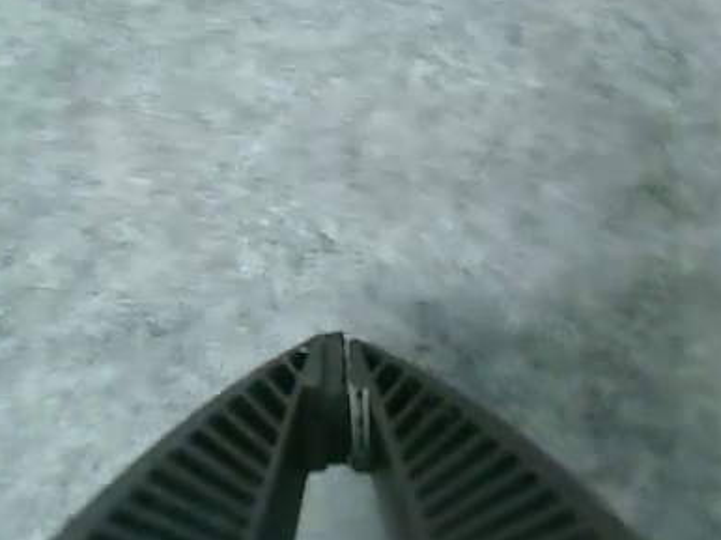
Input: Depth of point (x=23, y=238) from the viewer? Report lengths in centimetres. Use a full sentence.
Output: Point (x=23, y=238) sits 17.9cm from the camera.
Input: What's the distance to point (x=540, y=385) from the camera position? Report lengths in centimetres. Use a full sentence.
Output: Relative to the camera, point (x=540, y=385) sits at a depth of 16.2cm.
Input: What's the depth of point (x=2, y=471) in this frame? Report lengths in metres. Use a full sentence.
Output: The depth of point (x=2, y=471) is 0.165m.
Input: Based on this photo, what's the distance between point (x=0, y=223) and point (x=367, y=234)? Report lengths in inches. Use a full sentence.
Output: The 3D distance between point (x=0, y=223) and point (x=367, y=234) comes to 3.0in.
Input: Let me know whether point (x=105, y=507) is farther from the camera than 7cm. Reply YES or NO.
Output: YES.
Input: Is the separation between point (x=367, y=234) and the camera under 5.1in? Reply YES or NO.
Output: NO.
